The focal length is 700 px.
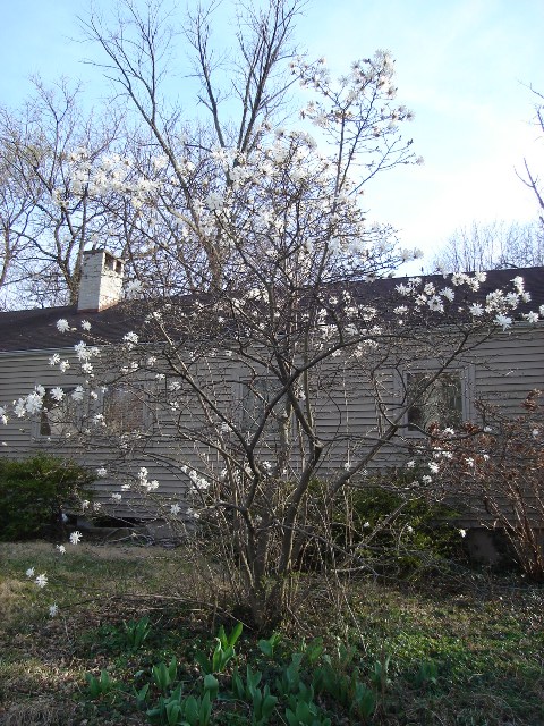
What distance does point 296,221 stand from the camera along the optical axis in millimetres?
4781

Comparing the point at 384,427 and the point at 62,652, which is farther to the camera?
the point at 384,427

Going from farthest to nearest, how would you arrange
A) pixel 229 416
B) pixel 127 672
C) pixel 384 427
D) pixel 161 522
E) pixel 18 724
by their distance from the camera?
1. pixel 161 522
2. pixel 384 427
3. pixel 229 416
4. pixel 127 672
5. pixel 18 724

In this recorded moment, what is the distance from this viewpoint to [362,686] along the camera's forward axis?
155 inches

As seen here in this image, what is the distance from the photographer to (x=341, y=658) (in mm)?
4203

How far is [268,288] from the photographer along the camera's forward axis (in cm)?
457

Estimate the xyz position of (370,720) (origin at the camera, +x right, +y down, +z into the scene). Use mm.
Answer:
(553, 2016, 3938)

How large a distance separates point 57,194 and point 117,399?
301cm

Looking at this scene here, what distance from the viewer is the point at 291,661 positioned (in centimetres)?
443

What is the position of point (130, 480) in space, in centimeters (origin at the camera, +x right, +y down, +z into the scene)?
(-121, 101, 598)

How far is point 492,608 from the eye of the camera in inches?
250

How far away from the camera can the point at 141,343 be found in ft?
17.8

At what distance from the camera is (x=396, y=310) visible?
5289mm

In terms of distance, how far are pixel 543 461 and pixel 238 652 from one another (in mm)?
3721

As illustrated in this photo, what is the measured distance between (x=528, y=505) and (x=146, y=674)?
4.78 metres

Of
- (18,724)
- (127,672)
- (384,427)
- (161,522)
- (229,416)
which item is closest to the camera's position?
(18,724)

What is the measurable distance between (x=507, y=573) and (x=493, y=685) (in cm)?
369

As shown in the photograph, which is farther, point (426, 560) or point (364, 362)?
point (364, 362)

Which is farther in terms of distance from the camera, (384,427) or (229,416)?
(384,427)

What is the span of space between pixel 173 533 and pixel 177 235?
227cm

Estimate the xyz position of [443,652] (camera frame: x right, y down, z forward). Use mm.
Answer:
(1223, 2063, 4977)

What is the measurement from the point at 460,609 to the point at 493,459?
1.84 m

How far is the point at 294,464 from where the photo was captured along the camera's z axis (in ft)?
21.6
